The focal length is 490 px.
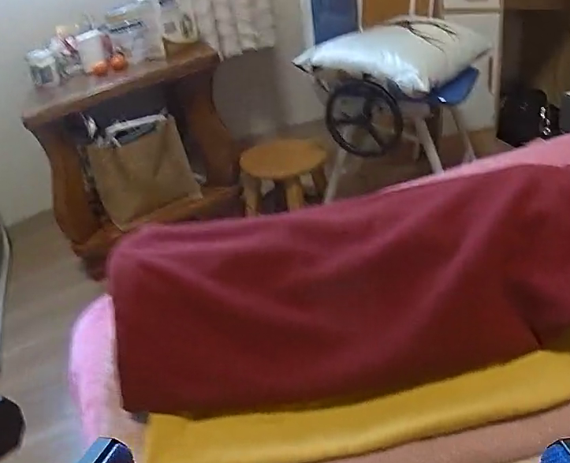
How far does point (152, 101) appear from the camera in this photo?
4.421ft

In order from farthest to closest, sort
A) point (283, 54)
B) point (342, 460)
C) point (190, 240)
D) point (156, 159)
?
point (283, 54) → point (156, 159) → point (190, 240) → point (342, 460)

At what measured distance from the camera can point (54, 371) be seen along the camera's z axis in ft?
3.606

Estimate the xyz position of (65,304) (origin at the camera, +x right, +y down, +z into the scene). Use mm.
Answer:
(-652, 195, 1324)

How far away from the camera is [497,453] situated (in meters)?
0.259

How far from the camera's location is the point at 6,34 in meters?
1.409

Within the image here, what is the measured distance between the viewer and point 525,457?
25.9cm

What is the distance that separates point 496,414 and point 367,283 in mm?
120

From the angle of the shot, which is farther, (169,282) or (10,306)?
(10,306)

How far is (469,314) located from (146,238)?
26.0 centimetres

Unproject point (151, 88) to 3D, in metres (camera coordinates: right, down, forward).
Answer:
(-0.386, -0.417, 1.334)

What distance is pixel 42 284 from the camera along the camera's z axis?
142.7cm

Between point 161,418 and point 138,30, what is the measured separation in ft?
4.154

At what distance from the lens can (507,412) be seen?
10.39 inches

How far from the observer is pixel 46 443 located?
2.990ft

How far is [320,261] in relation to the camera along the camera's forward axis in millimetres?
338

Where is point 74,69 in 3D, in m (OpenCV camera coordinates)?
(-0.665, -0.523, 1.380)

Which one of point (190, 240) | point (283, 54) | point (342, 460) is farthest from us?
point (283, 54)

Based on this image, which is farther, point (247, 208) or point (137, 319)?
point (247, 208)

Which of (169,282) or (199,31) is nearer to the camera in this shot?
(169,282)

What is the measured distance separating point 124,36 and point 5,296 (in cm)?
89.3

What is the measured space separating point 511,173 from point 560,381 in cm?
16.3

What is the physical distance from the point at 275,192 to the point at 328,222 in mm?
1028
